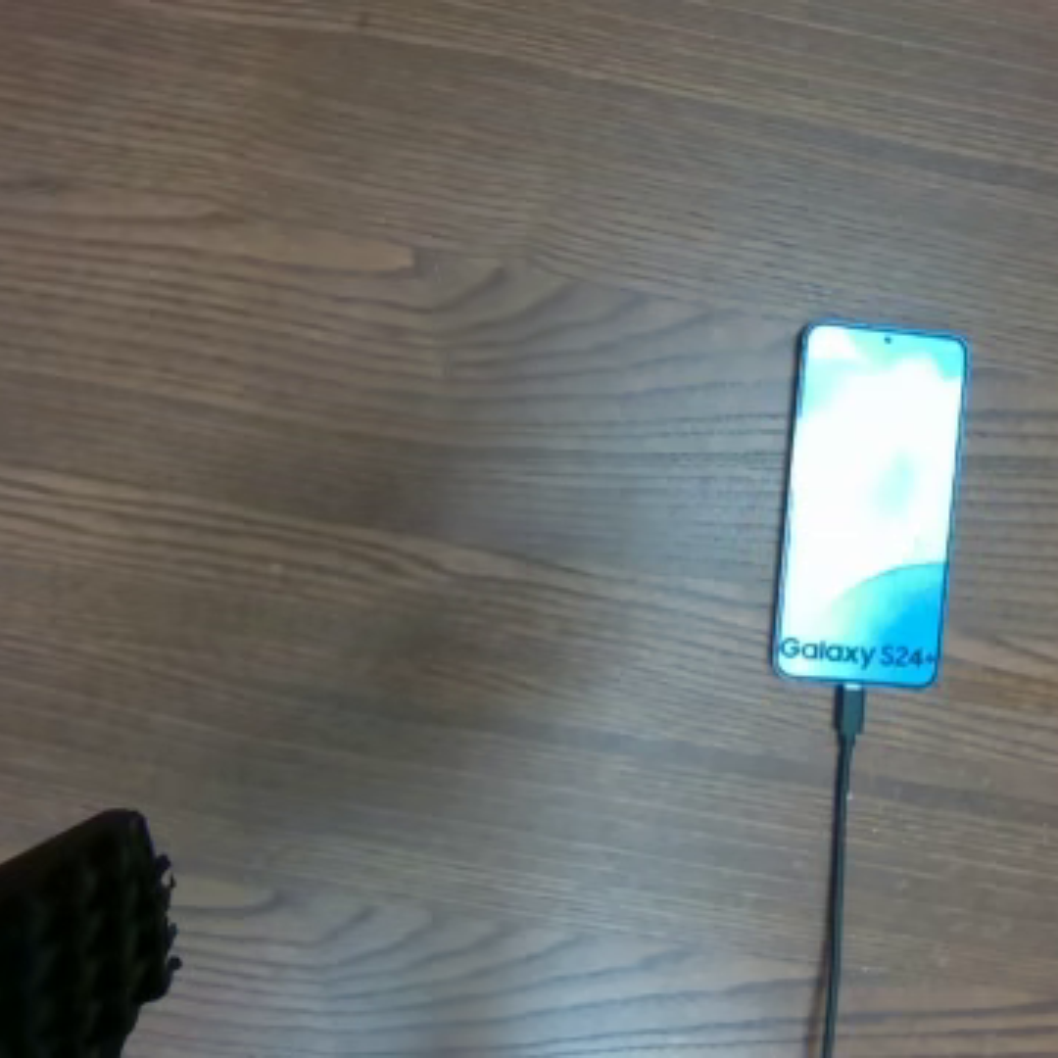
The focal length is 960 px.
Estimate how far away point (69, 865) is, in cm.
7.7
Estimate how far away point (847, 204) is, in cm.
42.6
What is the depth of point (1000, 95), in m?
0.43
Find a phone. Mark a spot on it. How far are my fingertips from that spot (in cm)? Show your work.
Where the fingertips would meet: at (612, 869), depth: about 9.5 cm
Phone: at (877, 424), depth: about 42.1 cm
Ahead = object depth - fingertip depth = 42.1 - 9.5 = 32.6 cm
Right of the fingertips: about 11.3 cm
Down from the fingertips: about -8.1 cm
Total distance = sqrt(ahead^2 + right^2 + down^2) = sqrt(32.6^2 + 11.3^2 + (-8.1)^2) = 35.4 cm
